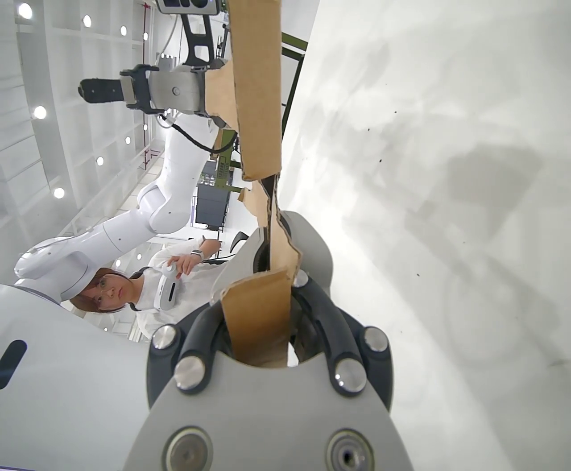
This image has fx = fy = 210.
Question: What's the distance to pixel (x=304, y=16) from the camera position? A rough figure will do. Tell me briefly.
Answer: About 216 centimetres.

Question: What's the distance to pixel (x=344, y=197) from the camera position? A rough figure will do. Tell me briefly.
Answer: About 30 centimetres.

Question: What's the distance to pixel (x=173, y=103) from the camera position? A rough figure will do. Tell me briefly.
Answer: About 23 centimetres.

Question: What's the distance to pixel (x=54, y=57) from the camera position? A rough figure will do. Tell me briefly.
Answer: About 318 centimetres.

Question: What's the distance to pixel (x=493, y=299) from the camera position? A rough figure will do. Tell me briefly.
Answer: About 12 centimetres.

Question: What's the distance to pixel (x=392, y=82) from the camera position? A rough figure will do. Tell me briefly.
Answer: About 23 centimetres.

